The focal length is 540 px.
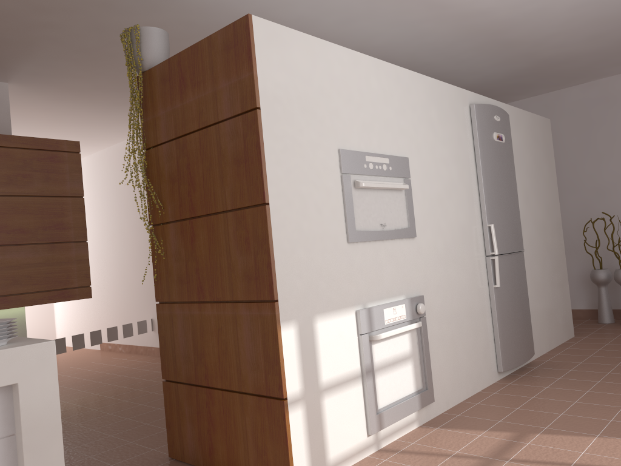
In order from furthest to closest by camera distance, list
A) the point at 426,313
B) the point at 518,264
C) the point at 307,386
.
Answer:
1. the point at 518,264
2. the point at 426,313
3. the point at 307,386

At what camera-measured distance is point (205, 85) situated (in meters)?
2.45

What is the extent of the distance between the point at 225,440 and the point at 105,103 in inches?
138

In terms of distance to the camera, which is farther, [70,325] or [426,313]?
[70,325]

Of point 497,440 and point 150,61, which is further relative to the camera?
point 150,61

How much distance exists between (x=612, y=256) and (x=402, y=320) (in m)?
3.84

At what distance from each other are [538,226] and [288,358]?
3071 millimetres

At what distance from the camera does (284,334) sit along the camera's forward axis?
2220 mm

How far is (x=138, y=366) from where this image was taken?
5449 mm

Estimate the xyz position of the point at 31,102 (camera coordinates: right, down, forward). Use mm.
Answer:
(-2400, -1123, 4622)

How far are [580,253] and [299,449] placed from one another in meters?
4.69

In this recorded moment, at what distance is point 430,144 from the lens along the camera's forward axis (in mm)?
3274

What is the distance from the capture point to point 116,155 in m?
6.43

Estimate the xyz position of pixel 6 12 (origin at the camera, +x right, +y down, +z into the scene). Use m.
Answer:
(-1.72, -1.25, 3.04)

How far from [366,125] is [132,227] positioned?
421cm

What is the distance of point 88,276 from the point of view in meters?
4.06

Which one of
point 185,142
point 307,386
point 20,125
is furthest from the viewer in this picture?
point 20,125

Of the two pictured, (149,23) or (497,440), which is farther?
(149,23)

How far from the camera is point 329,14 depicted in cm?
346

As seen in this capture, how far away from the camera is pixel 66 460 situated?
2876 mm

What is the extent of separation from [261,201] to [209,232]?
376 mm

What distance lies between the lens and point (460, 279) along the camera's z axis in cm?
339

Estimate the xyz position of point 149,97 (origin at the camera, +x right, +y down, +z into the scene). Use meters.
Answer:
(-0.83, -0.70, 2.77)
